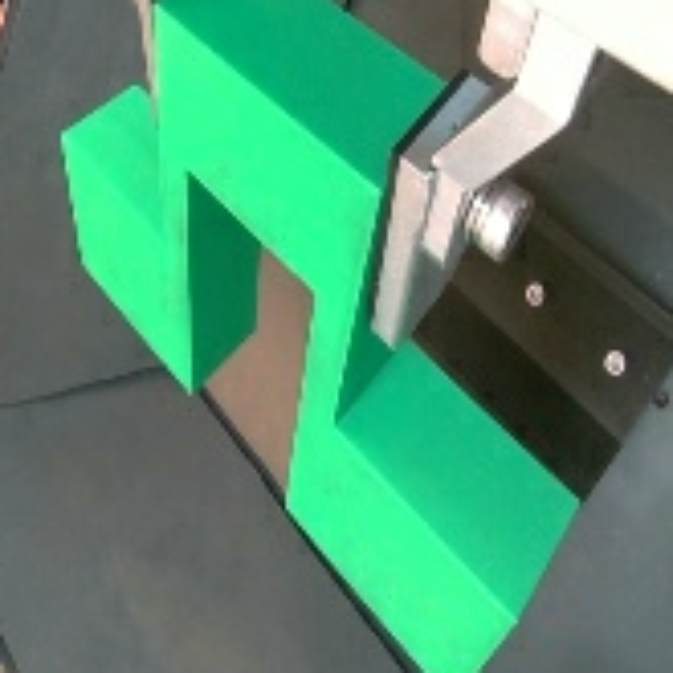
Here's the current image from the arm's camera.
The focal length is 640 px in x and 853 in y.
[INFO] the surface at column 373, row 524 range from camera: 15.5 centimeters.
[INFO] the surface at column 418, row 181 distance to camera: 10.2 centimeters.
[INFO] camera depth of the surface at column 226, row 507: 47.5 centimeters.
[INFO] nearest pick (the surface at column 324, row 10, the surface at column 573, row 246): The surface at column 324, row 10.
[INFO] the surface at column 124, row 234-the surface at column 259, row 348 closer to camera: The surface at column 124, row 234.
